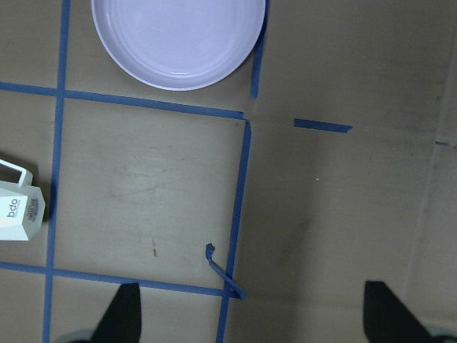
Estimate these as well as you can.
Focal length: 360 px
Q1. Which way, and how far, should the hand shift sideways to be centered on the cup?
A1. Left 26.7 cm

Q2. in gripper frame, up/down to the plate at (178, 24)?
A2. Up 18.5 cm

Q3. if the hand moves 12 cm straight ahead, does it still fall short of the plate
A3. Yes

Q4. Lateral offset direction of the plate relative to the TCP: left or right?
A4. Left

